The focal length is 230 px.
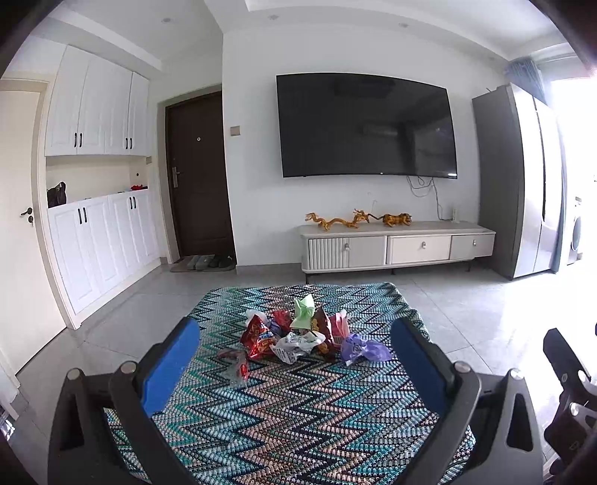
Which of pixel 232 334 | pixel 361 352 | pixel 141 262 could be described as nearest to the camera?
pixel 361 352

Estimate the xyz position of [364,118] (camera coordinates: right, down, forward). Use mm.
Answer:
(551, -1050, 1540)

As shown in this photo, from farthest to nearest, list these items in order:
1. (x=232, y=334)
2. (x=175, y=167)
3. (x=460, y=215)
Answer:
(x=175, y=167), (x=460, y=215), (x=232, y=334)

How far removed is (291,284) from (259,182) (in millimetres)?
850

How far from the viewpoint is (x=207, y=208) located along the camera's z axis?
2.454 meters

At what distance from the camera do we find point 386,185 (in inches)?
68.94

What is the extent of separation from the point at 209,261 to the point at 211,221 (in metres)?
0.519

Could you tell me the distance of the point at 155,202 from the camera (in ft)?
7.428

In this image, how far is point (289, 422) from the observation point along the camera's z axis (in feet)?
0.867

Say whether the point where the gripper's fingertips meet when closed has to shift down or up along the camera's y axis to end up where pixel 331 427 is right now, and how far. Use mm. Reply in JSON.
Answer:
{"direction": "down", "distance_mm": 212}

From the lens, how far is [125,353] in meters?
0.990

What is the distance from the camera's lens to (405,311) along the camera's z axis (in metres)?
0.495

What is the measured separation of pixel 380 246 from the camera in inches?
63.45

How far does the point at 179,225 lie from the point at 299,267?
1621 millimetres

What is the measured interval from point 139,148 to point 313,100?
1.904 meters

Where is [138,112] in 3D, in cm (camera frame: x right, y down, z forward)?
(-174.3, -154.8, 175.3)

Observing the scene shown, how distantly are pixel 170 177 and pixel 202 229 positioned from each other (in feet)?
2.547

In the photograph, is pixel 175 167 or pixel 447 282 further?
pixel 175 167

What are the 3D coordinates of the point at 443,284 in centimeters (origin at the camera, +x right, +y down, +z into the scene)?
(115.7, 26.4, 150.8)

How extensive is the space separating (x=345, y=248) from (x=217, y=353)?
1337 mm

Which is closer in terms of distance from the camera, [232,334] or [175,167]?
[232,334]

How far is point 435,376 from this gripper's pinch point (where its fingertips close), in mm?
86

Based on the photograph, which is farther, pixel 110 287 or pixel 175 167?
pixel 175 167

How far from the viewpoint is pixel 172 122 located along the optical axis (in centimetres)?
217.5

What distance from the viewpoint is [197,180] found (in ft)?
7.800

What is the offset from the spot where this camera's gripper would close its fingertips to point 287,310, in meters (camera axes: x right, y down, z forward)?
(-0.020, 0.116, 0.441)

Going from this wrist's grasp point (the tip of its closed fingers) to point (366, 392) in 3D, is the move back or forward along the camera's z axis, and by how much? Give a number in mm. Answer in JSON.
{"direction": "forward", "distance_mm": 172}
